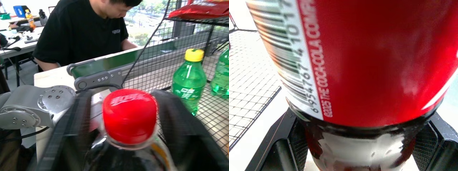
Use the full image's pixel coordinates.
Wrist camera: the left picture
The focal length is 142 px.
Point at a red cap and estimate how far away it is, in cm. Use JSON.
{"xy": [129, 114], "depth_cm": 7.0}
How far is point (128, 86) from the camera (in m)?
0.442
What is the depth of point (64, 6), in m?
0.643
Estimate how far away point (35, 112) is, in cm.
20.3
